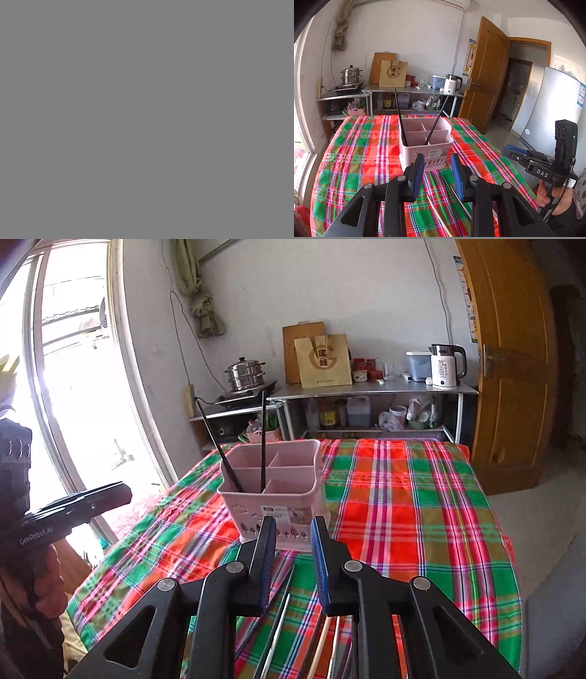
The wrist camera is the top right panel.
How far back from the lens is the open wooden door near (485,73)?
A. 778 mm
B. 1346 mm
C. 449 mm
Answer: B
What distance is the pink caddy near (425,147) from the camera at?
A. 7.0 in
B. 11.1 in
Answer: B
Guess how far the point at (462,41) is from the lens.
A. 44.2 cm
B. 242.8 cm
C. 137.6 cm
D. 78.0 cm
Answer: C
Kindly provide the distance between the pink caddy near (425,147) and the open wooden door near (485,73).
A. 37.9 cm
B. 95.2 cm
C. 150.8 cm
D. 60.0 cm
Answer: C
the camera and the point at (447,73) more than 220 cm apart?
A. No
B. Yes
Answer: A
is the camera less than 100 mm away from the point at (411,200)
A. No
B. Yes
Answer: B
